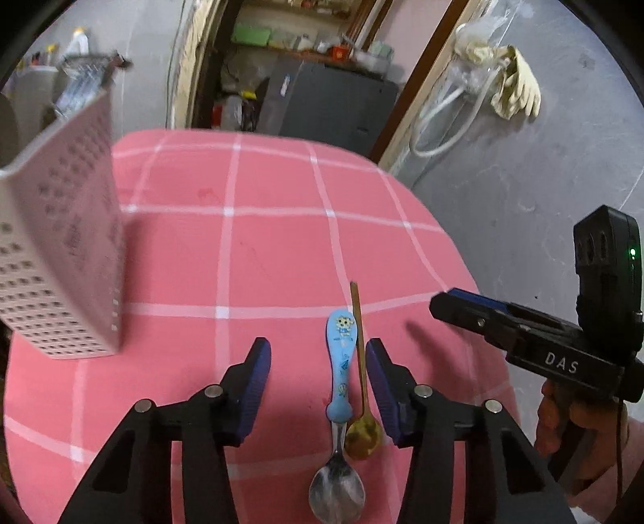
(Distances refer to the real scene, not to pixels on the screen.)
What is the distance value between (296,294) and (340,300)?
3.7cm

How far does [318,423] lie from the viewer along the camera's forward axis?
134 millimetres

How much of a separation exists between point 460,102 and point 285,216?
768 mm

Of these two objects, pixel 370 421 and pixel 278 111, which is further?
pixel 278 111

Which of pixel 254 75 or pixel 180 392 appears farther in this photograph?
pixel 254 75

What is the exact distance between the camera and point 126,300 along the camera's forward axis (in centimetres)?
14.1

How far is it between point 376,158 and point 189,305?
90.2cm

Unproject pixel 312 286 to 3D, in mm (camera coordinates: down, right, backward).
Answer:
(4, -4, -203)

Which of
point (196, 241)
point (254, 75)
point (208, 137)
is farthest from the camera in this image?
point (254, 75)

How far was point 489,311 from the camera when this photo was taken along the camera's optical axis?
12.2cm

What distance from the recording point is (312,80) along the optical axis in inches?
29.83

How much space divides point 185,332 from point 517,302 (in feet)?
2.317

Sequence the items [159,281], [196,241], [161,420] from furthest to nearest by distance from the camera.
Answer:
[196,241] > [159,281] > [161,420]

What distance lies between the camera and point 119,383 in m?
0.108

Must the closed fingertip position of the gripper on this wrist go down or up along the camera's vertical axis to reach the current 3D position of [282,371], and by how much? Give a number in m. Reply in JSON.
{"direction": "down", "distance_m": 0.024}

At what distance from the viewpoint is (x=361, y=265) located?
23.0 cm

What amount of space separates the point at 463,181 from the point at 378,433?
0.784 metres

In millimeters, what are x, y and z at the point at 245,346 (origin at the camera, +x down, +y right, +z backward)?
(43, -48, -156)

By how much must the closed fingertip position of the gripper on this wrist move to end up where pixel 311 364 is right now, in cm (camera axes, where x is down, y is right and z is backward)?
(2.1, -0.4, -3.0)

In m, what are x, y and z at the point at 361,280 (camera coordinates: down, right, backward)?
(0.000, 0.039, -0.220)

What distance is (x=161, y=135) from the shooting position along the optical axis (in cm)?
25.6

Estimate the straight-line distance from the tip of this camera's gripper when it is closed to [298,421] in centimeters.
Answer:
5.1

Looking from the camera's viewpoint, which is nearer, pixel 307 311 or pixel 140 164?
pixel 307 311

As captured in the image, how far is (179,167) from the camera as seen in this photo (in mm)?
225

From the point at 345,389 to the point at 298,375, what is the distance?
32 millimetres

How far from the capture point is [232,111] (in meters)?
1.187

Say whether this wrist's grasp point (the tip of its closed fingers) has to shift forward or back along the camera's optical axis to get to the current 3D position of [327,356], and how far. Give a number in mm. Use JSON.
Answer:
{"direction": "forward", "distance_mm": 37}
